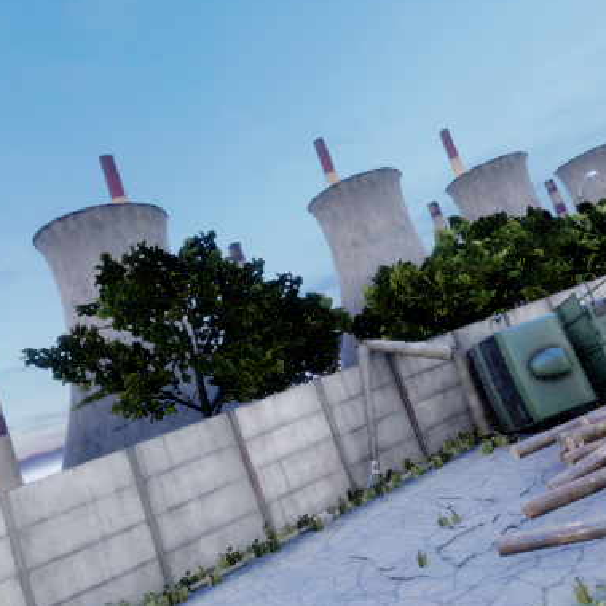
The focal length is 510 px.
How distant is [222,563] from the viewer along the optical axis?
12.6 m

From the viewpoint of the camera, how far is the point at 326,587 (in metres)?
9.76

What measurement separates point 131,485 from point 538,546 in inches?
379

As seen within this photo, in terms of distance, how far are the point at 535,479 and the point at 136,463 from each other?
32.1ft

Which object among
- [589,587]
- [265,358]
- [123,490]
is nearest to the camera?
[589,587]

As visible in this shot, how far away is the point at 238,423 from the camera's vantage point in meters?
14.8

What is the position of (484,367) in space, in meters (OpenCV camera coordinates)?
(5.73, 2.06, 15.89)

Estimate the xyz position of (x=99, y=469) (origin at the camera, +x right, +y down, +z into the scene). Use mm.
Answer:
(-5092, 4218, 12926)

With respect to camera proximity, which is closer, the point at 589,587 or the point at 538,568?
the point at 589,587

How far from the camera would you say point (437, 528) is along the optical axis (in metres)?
10.7

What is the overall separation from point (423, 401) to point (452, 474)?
11.1ft

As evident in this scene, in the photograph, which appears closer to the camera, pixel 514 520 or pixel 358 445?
pixel 514 520

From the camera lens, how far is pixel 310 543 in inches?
502

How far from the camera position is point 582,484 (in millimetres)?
9522

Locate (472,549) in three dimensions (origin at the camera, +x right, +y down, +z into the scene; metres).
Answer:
(3.10, 4.49, 9.12)

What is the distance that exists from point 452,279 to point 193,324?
421 inches

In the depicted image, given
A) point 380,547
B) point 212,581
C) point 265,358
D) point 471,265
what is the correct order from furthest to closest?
point 471,265 → point 265,358 → point 212,581 → point 380,547

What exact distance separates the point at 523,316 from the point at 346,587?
14.6 m

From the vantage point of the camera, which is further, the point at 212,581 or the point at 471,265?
the point at 471,265

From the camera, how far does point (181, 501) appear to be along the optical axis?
44.5 feet

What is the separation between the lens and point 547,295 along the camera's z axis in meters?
22.5

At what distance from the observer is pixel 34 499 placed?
40.0 feet

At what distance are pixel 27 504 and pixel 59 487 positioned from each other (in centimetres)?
73
